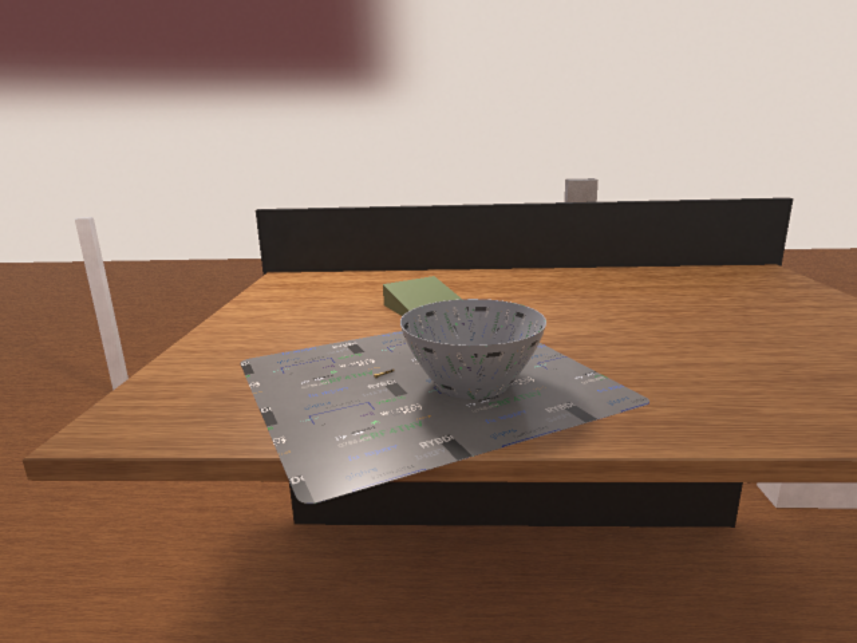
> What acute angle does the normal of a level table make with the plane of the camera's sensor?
19 deg
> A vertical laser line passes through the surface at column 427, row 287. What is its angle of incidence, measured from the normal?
12 deg
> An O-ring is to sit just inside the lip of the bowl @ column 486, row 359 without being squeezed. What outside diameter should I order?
19.2 cm
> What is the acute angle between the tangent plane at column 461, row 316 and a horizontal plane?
68 deg
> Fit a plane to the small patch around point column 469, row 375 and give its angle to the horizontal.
62 deg
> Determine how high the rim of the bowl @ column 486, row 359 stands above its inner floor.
8.8 cm
